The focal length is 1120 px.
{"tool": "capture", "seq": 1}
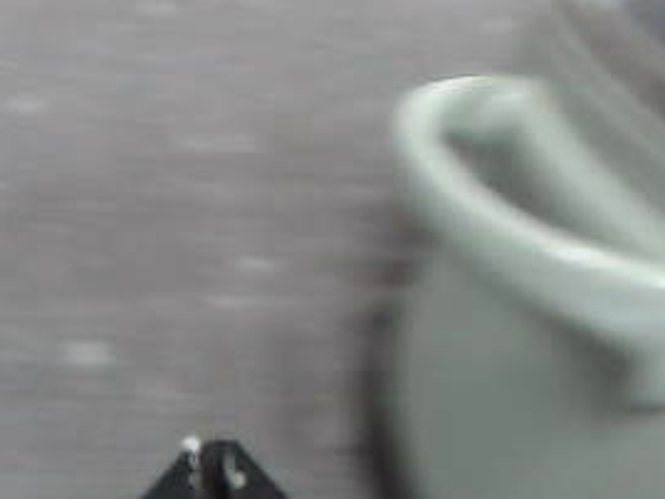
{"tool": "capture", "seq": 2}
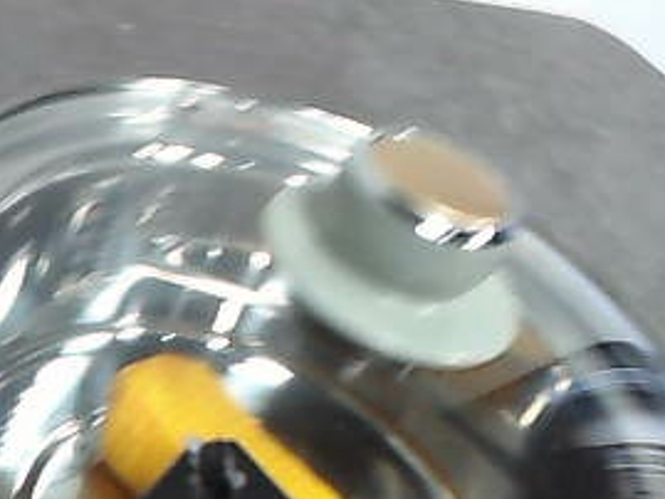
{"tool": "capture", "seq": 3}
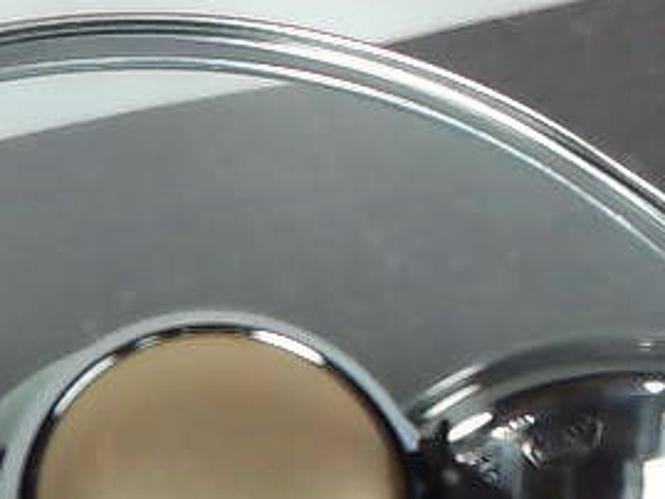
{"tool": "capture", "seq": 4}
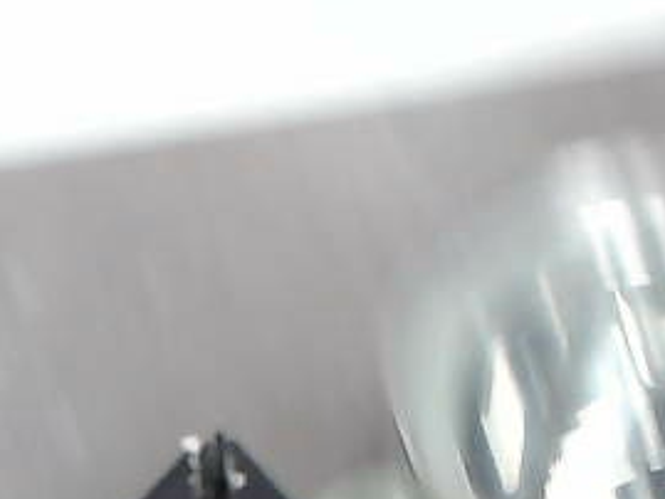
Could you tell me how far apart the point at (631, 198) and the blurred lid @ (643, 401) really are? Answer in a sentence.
The vector from the point at (631, 198) to the blurred lid @ (643, 401) has a length of 0.070 m.
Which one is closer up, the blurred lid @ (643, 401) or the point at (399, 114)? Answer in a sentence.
Between the blurred lid @ (643, 401) and the point at (399, 114), the one closer to the camera is the blurred lid @ (643, 401).
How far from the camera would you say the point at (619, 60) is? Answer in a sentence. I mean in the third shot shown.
The point at (619, 60) appears at a camera distance of 0.824 m.
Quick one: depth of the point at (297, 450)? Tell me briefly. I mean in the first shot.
The depth of the point at (297, 450) is 0.308 m.
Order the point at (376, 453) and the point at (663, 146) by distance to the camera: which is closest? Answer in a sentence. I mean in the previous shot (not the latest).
Between the point at (376, 453) and the point at (663, 146), the one more in the foreground is the point at (376, 453).
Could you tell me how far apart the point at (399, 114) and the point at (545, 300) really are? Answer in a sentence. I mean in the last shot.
The actual distance between the point at (399, 114) and the point at (545, 300) is close to 0.410 m.
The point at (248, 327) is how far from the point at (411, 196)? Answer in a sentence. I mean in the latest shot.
Measured point to point, the point at (411, 196) and the point at (248, 327) are 0.157 m apart.
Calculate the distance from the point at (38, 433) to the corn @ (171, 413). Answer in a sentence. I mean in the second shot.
The real-world distance between the point at (38, 433) and the corn @ (171, 413) is approximately 0.051 m.
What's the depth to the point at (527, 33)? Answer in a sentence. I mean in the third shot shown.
From where the picture was taken, the point at (527, 33) is about 0.861 m away.
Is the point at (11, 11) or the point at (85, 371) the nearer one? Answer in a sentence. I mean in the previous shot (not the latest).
Between the point at (11, 11) and the point at (85, 371), the one that comes first in depth is the point at (85, 371).
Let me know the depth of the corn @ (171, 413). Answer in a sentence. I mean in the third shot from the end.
From where the picture was taken, the corn @ (171, 413) is about 0.335 m away.
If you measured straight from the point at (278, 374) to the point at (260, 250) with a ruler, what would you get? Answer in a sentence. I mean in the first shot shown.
In the real scene, the point at (278, 374) and the point at (260, 250) are separated by 0.065 m, point to point.
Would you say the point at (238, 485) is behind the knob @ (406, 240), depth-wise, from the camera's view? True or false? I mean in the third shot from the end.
False
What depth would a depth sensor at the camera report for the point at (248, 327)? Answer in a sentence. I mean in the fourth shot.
The range from the camera to the point at (248, 327) is 0.588 m.
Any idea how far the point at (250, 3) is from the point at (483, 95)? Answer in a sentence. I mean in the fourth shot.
The segment joining the point at (250, 3) and the point at (483, 95) has a length of 0.175 m.
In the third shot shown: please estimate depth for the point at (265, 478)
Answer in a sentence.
From the lens, the point at (265, 478) is about 0.106 m away.
